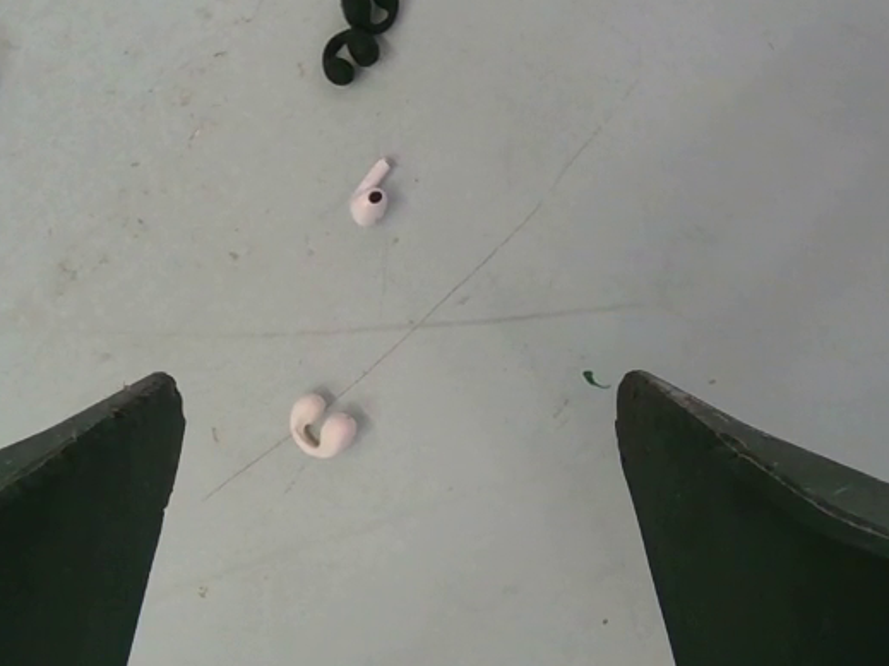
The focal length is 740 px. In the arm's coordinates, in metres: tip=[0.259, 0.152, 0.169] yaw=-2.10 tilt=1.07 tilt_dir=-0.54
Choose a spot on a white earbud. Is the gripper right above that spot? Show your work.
White earbud: at (329, 442)
Going straight down, the gripper lands at: (390, 412)
Error right in the image ≈ -0.025 m
Error up in the image ≈ -0.012 m
Image right, in the arm's axes = (cos(yaw), sin(yaw)) = (cos(-2.10), sin(-2.10)) = (-0.505, -0.863)
Image up, in the arm's axes = (-sin(yaw), cos(yaw)) = (0.863, -0.505)
Move = error right × image right + error up × image up = -0.025 × (-0.505, -0.863) + (-0.012) × (0.863, -0.505) = (0.002, 0.028) m
Target = tip + move = (0.259, 0.152) + (0.002, 0.028) = (0.261, 0.180) m
Distance to move = √(0.002² + 0.028²) = 0.028 m
Lined up (within 0.02 m)? 0.028 ≥ 0.02, so no
